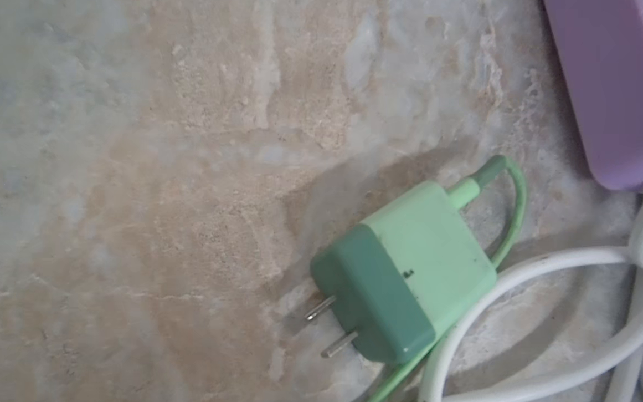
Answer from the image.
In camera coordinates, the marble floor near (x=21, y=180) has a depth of 0.11 m.
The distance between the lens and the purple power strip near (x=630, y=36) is 0.20 m.
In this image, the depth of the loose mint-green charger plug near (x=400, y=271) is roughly 0.12 m.
